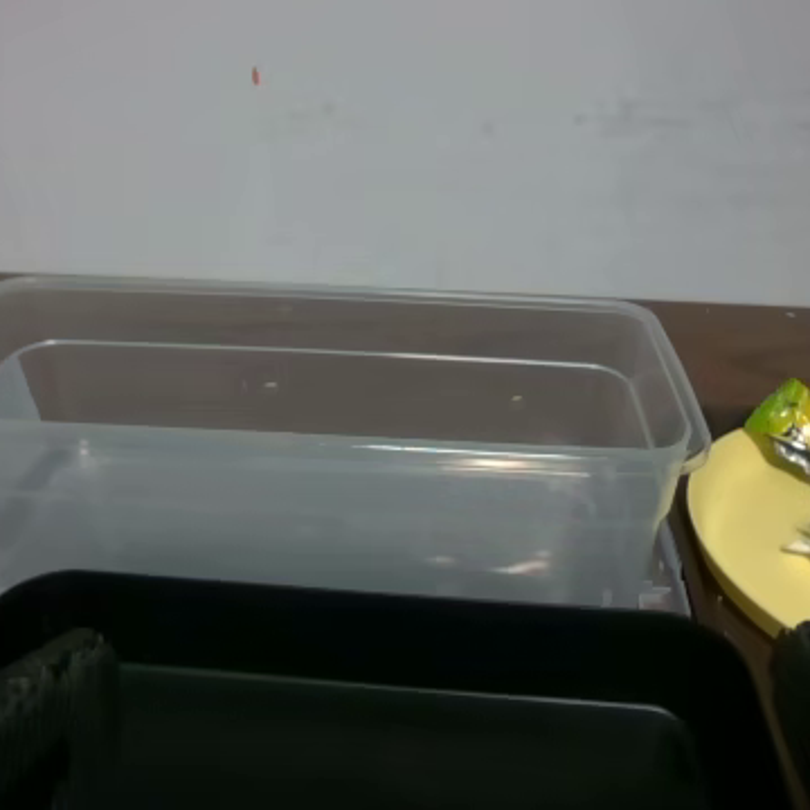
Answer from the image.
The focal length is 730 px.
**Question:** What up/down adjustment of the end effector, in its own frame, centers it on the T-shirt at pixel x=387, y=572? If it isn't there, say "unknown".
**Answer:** unknown

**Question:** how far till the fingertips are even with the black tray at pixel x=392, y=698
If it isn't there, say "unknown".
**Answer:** About 12.7 centimeters.

